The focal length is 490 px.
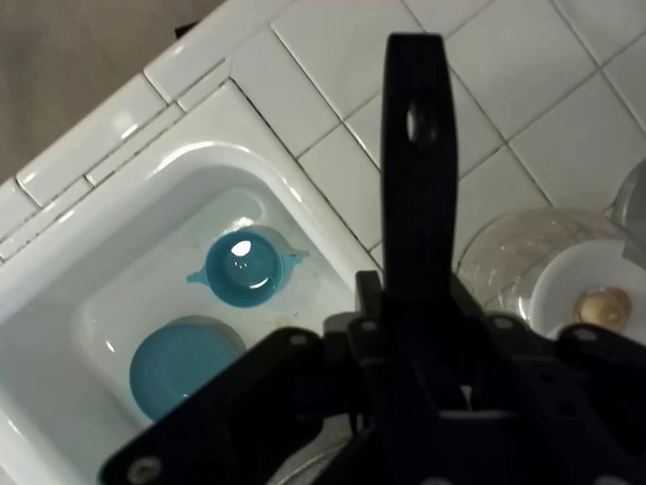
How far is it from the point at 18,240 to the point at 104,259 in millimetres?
97

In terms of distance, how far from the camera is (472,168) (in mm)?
476

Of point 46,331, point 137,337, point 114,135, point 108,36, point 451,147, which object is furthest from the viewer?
point 108,36

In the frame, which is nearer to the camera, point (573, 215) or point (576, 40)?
point (573, 215)

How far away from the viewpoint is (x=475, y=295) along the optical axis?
0.435 meters

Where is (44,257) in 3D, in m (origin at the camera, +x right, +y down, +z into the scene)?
(-0.265, 0.014, 0.468)

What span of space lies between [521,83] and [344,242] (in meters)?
0.226

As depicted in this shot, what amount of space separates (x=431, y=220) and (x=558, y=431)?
0.224 ft

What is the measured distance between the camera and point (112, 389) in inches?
26.22

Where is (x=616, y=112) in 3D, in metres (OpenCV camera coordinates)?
(0.282, -0.125, 0.477)

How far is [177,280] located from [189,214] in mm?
97

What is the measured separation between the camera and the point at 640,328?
0.343 metres

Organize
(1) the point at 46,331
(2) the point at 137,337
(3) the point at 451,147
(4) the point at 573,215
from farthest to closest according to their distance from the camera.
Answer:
(2) the point at 137,337 → (1) the point at 46,331 → (4) the point at 573,215 → (3) the point at 451,147

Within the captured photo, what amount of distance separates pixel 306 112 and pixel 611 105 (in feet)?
0.960

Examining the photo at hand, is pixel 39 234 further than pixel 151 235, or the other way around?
pixel 151 235

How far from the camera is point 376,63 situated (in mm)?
464

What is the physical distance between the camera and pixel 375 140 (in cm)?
47.1

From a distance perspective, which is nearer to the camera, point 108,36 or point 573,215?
point 573,215

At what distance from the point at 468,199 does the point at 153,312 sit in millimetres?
437

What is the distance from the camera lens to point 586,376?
0.115 m

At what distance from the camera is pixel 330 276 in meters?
0.671

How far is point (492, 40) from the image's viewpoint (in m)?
0.466

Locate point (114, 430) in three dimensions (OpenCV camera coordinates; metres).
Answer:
(-0.266, 0.240, 0.627)
